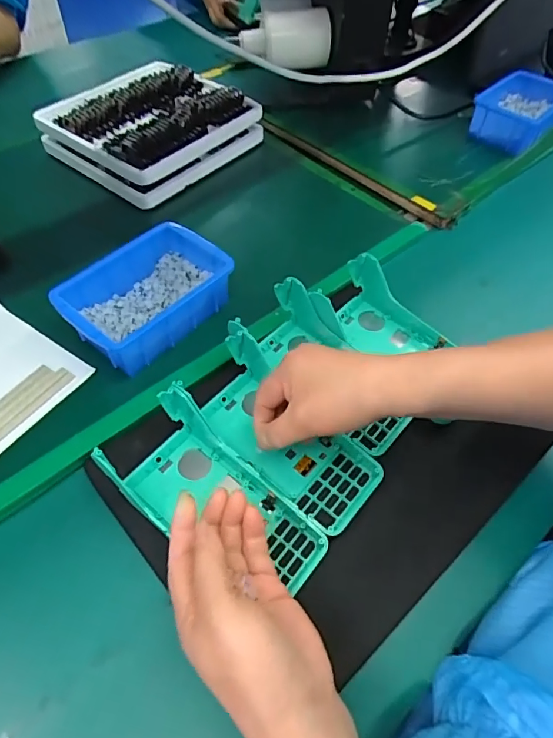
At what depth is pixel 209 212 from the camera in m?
0.56

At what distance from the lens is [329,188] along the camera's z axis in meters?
0.60

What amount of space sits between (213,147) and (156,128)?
0.239 feet

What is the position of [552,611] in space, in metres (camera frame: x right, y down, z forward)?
(0.154, 0.135, 0.260)

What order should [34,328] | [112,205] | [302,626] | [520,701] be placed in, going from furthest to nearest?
[112,205]
[34,328]
[302,626]
[520,701]

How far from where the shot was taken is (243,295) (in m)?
0.54

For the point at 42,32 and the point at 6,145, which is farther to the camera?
the point at 42,32

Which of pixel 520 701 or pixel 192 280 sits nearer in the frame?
pixel 520 701

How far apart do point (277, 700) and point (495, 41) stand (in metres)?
0.80

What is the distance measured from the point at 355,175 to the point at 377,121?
0.15 metres

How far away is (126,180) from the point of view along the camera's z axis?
557mm

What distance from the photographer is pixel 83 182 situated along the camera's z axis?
60.4 cm

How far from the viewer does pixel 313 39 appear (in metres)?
0.68

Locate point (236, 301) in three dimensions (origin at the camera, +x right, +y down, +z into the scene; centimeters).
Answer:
(-4.6, -7.7, 53.5)

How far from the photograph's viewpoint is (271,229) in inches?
22.16

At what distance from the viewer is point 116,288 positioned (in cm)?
46.9

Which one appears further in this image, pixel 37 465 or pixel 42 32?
pixel 42 32

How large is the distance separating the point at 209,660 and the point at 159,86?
69.0cm

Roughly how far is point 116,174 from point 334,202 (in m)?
0.27

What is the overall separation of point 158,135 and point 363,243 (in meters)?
0.28

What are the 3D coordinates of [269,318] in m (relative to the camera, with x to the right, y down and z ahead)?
(-0.007, -0.052, 0.474)

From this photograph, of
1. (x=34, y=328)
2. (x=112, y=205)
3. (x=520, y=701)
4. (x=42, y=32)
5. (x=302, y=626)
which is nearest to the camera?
(x=520, y=701)

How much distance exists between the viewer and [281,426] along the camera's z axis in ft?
1.08
